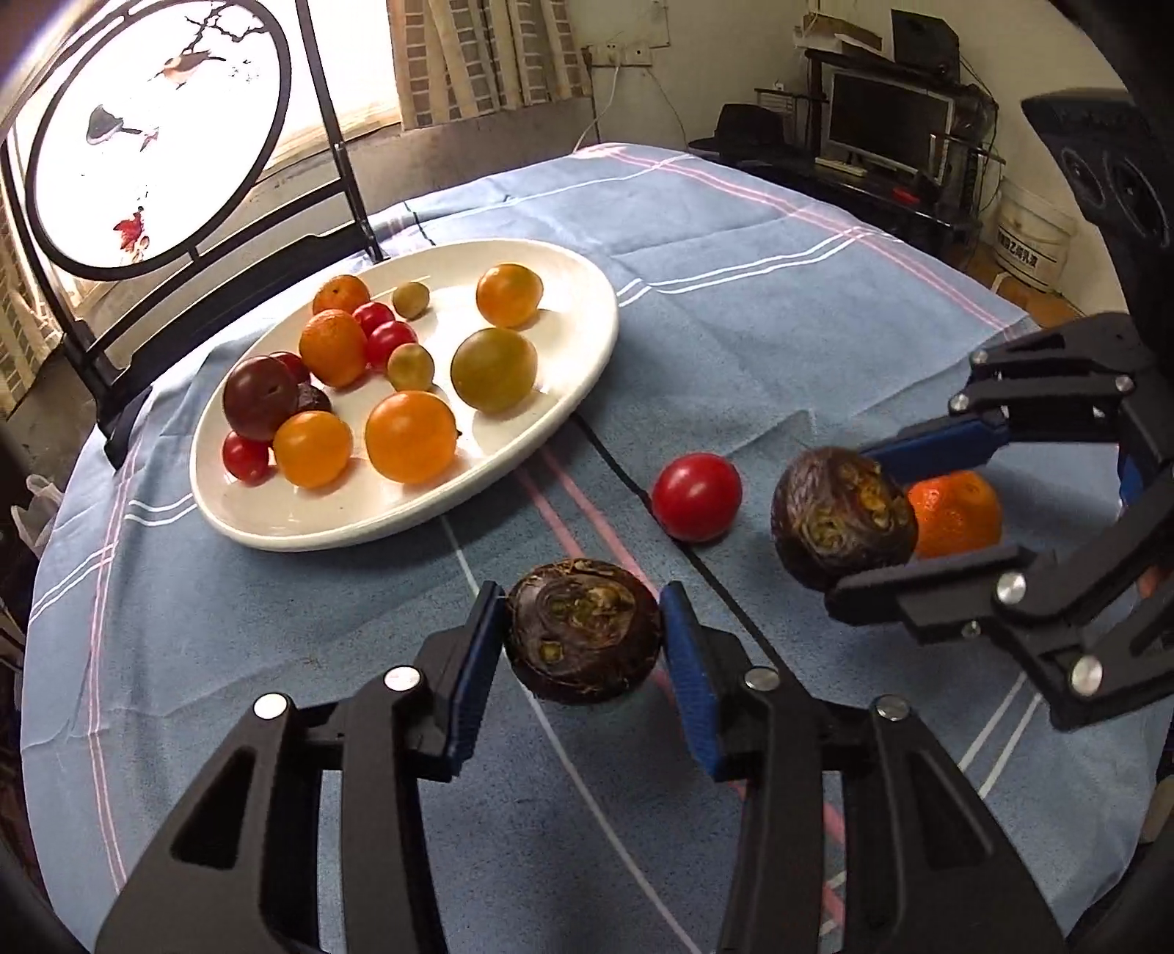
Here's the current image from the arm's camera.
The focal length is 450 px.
Question: In the camera image, which way does the gripper travel when it goes straight from the orange seen at (953, 514) over to the red tomato seen at (696, 497): right or left?
A. right B. left
Answer: B.

Question: If the image were flipped only top to bottom, which side of the orange seen at (953, 514) would the red tomato seen at (696, 497) be on, left or right?
A. right B. left
Answer: B.

